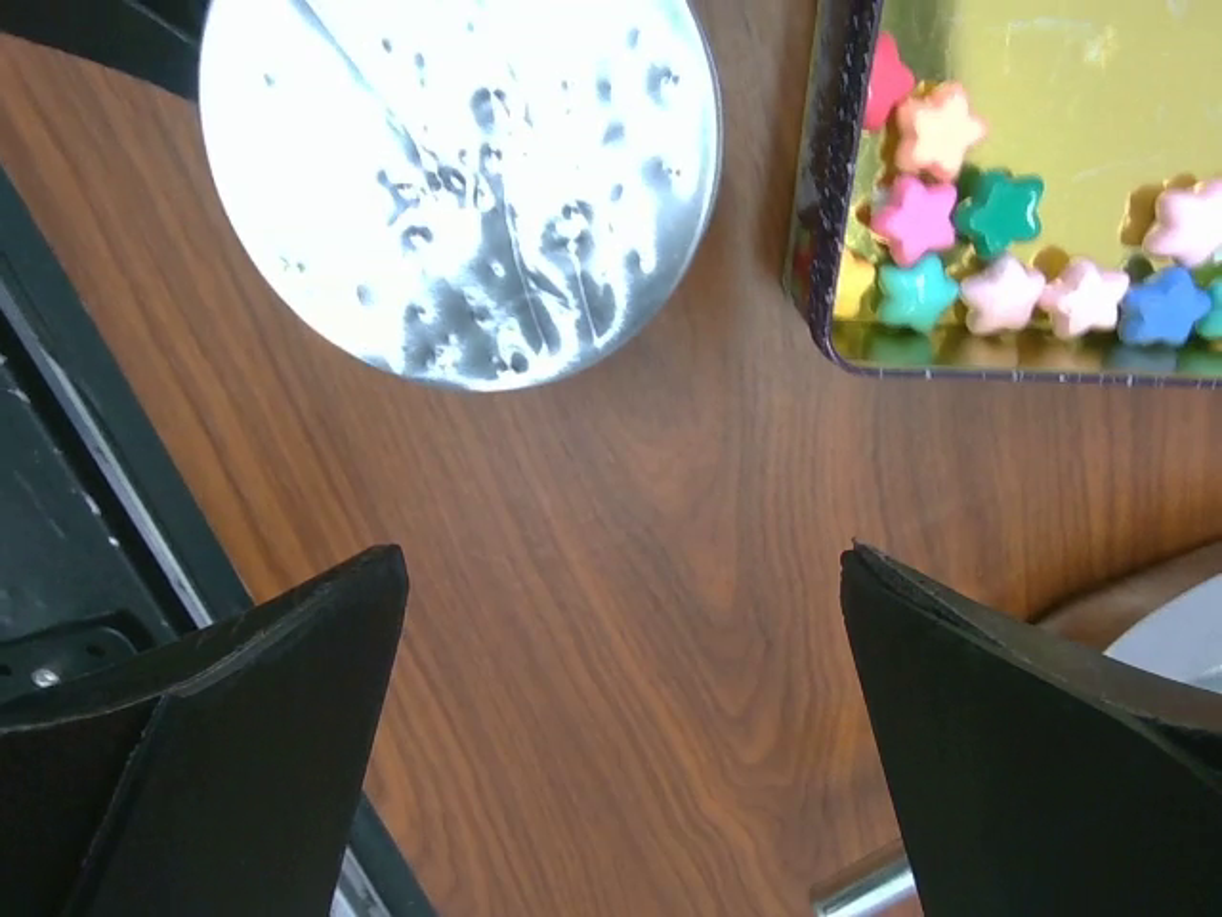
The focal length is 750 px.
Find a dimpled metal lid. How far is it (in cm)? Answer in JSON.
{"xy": [468, 186], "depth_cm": 12.8}
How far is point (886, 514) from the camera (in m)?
0.272
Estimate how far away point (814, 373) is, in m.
0.248
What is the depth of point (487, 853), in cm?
35.7
